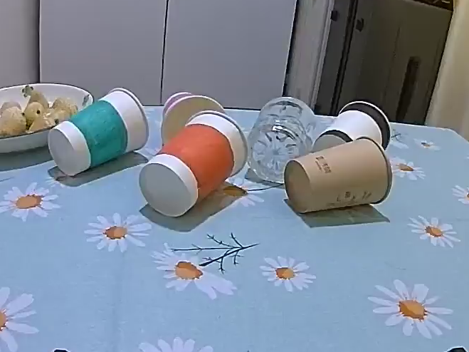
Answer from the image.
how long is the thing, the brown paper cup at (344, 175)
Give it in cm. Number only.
10.4
